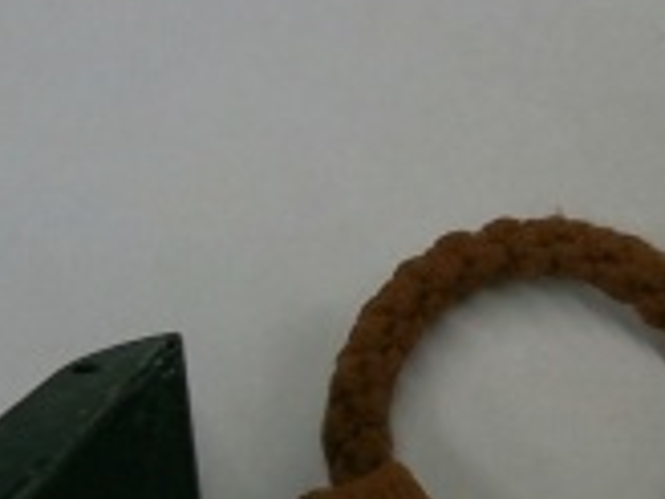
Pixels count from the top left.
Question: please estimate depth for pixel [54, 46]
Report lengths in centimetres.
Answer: Approximately 15.8 centimeters

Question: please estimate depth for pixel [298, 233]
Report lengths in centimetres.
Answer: Approximately 12.6 centimeters

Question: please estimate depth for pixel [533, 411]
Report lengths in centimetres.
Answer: Approximately 10.4 centimeters

